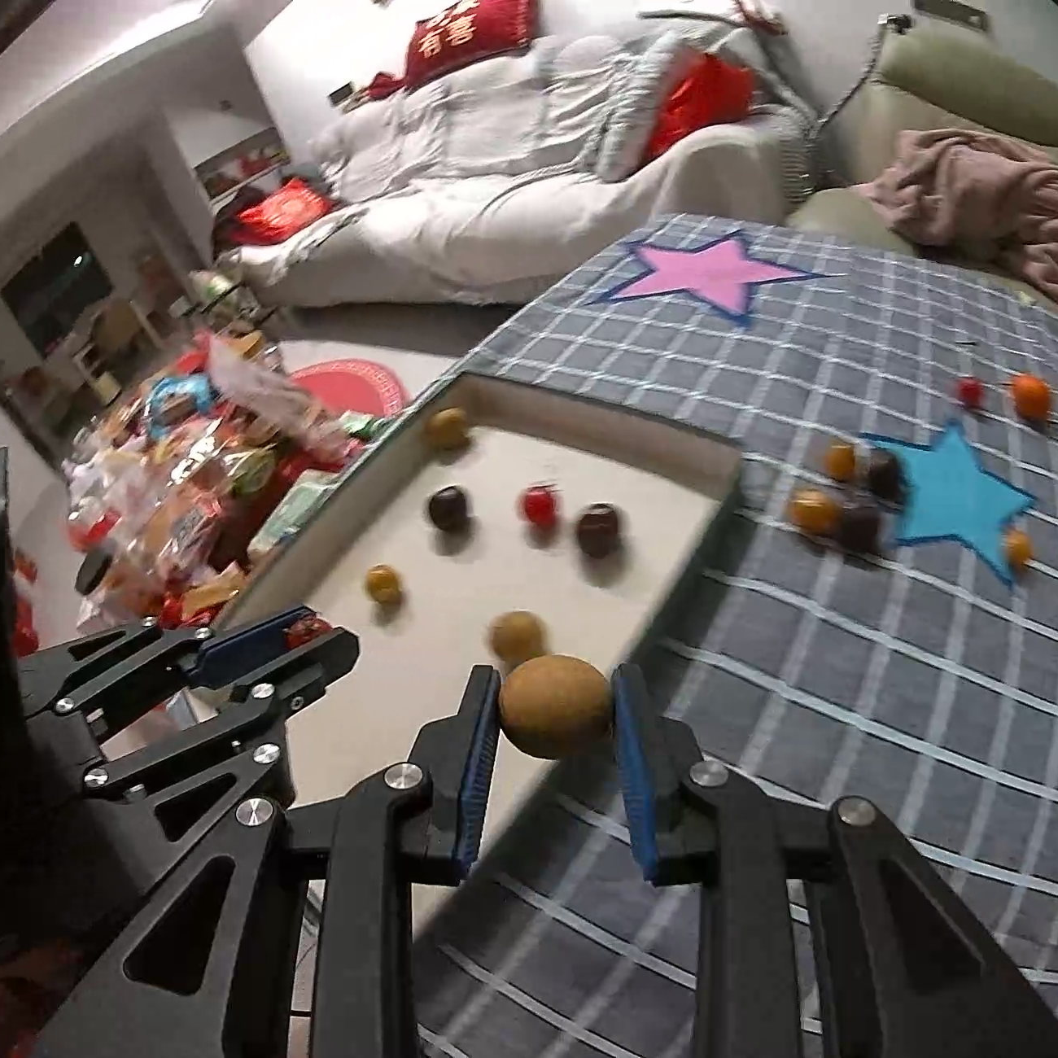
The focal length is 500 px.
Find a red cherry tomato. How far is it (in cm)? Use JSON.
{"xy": [539, 497], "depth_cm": 26.4}
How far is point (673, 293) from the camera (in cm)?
41.2
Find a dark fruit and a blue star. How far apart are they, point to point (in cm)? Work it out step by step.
Dark fruit: at (598, 523), depth: about 24.3 cm
Blue star: at (960, 501), depth: about 22.3 cm
Gap in the image plane: about 22.0 cm
Depth gap = 24.3 - 22.3 = 2.0 cm
Straight-line distance = sqrt(gap in the image plane^2 + depth gap^2) = sqrt(22.0^2 + 2.0^2) = 22.1 cm
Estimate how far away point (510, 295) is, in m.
1.25
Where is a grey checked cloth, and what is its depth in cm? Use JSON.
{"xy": [915, 684], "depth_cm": 18.0}
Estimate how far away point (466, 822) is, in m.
0.07
